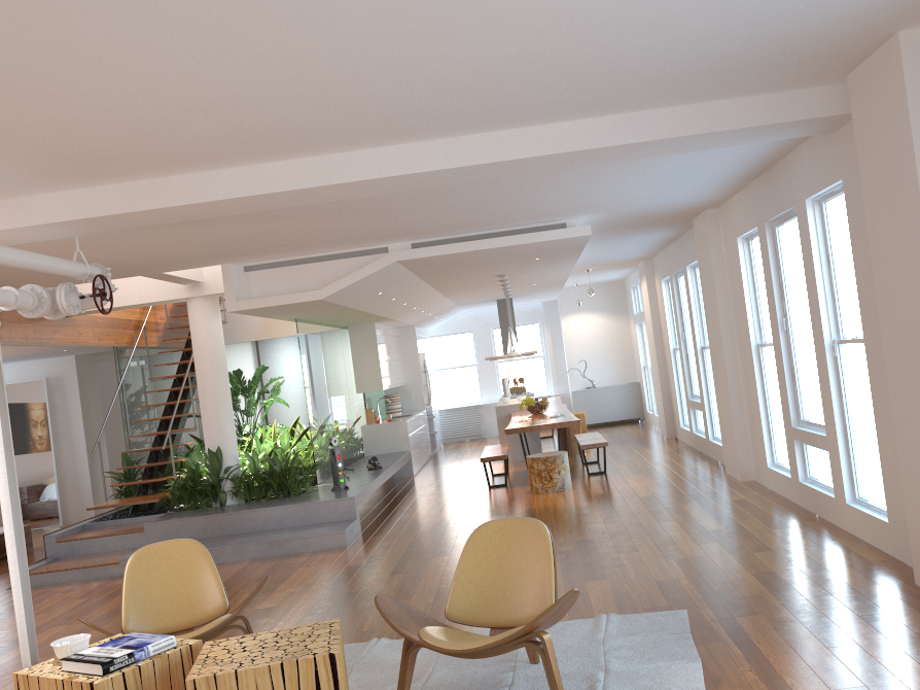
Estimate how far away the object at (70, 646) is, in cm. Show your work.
Edge pixels: (53, 651), (90, 635)
Physical span: about 16.5 cm
Span in the image = sqrt((90 - 53)^2 + (651 - 635)^2) = 40 px
Focal length: about 910 px
Depth = focal length * physical span / span in the image = 910 * 16.5 / 40 = 375.4 cm
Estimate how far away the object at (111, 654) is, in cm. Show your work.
Edge pixels: (69, 671), (163, 634)
Physical span: about 40.6 cm
Span in the image = sqrt((163 - 69)^2 + (671 - 634)^2) = 101 px
Depth = focal length * physical span / span in the image = 910 * 40.6 / 101 = 365.8 cm
